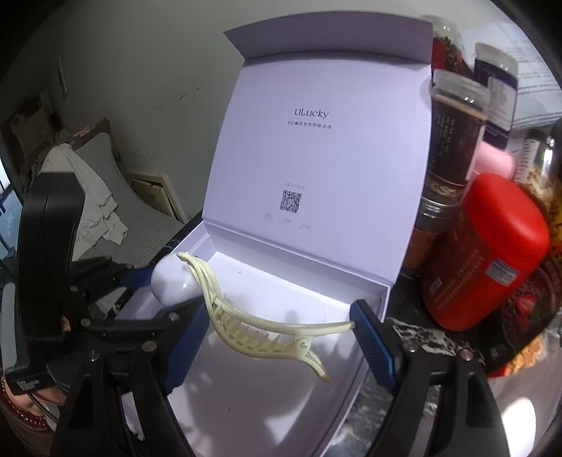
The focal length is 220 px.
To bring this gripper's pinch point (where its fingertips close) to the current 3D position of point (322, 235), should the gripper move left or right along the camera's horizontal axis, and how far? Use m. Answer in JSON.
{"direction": "right", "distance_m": 0.038}

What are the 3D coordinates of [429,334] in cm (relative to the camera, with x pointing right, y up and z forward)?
(16.5, -9.9, 17.9)

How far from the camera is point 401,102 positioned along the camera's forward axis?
5.45 inches

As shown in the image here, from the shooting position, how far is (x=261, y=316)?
8.63 inches

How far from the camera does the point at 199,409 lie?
0.504 ft

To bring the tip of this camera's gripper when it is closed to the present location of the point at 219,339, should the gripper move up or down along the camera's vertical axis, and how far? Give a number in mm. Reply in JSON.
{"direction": "down", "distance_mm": 64}

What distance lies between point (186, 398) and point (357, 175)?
265 millimetres

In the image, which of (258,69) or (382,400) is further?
(258,69)

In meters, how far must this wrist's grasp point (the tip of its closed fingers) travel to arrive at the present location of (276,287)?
0.11

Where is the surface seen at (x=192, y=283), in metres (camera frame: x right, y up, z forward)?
(-0.066, -0.031, 0.154)

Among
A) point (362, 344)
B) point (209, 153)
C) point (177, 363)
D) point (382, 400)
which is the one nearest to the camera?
point (177, 363)

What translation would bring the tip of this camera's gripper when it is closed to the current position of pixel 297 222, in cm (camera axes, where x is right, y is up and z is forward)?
(1.6, 5.5, 6.8)

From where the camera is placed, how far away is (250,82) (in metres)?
0.20

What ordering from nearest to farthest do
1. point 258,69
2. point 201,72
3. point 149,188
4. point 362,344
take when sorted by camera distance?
point 362,344 → point 258,69 → point 201,72 → point 149,188

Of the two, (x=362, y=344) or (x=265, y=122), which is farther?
(x=265, y=122)

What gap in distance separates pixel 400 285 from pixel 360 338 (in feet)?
0.55

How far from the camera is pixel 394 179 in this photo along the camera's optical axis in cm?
15.4

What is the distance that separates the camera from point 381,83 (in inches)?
5.62

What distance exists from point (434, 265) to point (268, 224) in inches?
7.12

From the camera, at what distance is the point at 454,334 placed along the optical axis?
0.17 meters

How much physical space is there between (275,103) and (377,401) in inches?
12.30

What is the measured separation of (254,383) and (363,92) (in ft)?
0.95

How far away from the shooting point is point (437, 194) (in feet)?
0.52

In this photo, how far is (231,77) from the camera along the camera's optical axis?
1.101 feet

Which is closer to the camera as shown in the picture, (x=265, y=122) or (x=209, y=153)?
(x=265, y=122)

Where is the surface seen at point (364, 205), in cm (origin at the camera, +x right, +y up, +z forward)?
(7.1, 3.2, 16.8)

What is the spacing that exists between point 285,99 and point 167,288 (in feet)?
0.68
